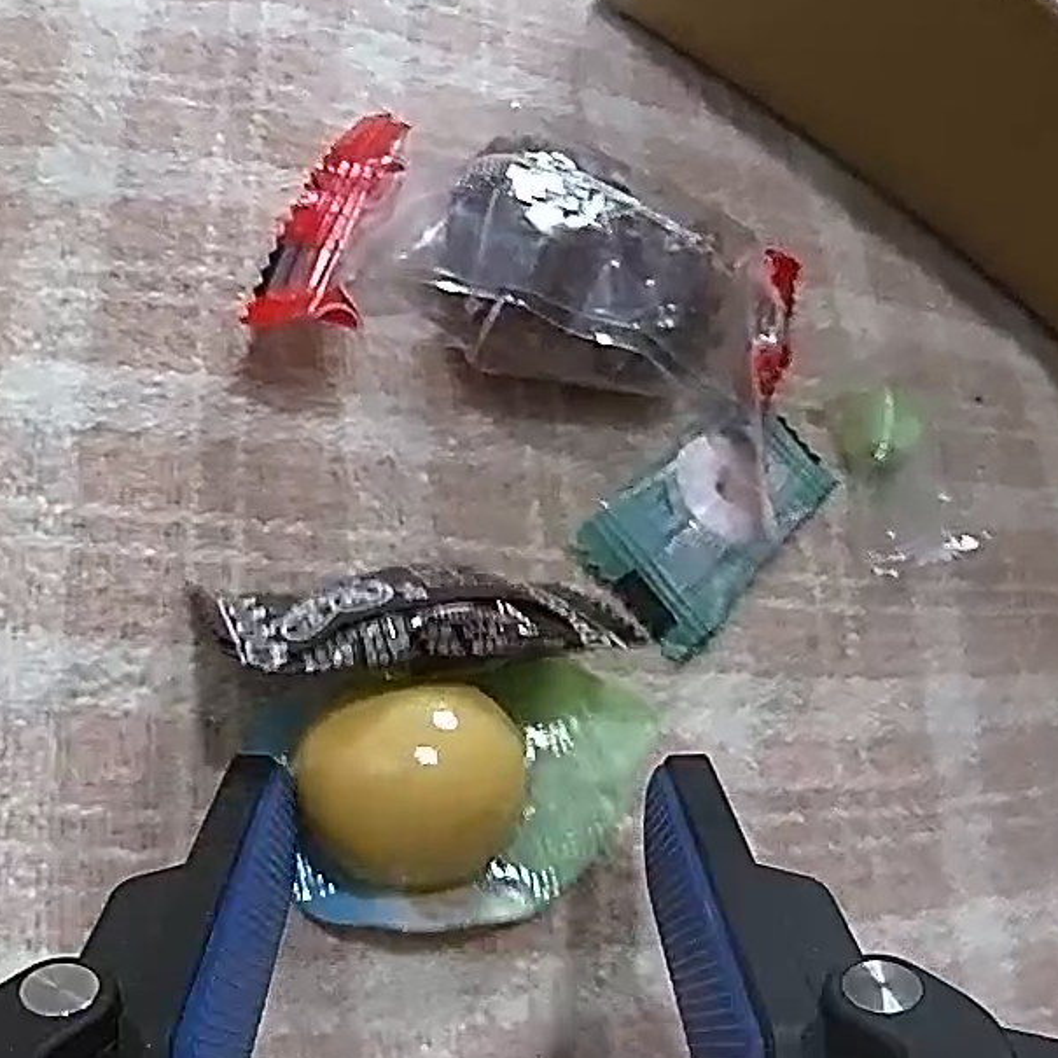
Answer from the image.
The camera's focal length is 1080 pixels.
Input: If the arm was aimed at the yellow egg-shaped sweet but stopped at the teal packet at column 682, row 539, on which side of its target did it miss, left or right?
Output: Right.
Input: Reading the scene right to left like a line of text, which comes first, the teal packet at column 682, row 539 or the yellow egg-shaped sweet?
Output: The teal packet.
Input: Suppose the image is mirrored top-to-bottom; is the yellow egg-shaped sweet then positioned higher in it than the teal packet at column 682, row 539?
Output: Yes.
